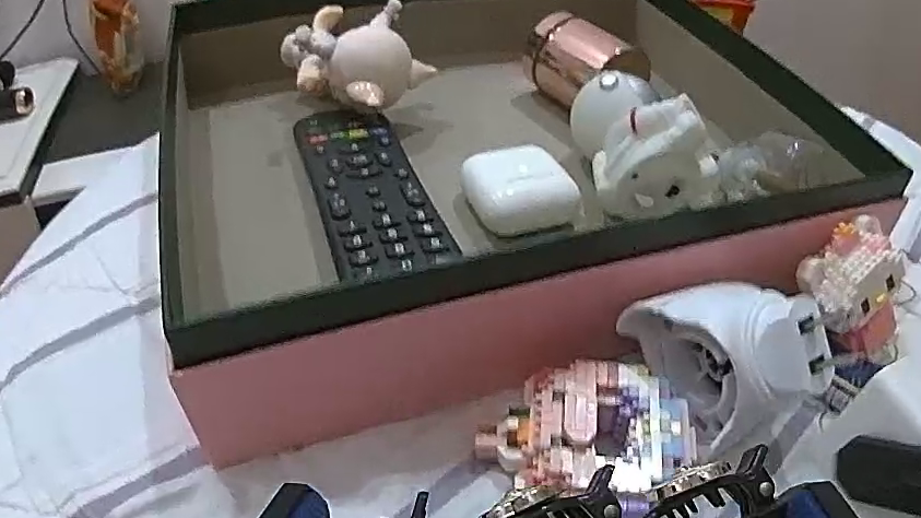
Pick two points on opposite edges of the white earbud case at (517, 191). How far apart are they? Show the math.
Physical size ≈ 4.3 cm
Edge pixels: (466, 202), (574, 180)
Apparent size = √((574 - 466)² + (202 - 180)²) = 110 px
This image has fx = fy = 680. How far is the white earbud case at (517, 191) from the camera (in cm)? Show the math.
Depth = focal length · physical size / apparent size = 680 · 4.3 / 110 = 26.6 cm
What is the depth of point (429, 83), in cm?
34.7
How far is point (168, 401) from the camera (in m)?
0.192
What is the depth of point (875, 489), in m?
0.161
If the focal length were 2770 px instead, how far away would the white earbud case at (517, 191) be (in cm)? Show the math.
Depth = focal length · physical size / apparent size = 2770 · 4.3 / 110 = 108.3 cm
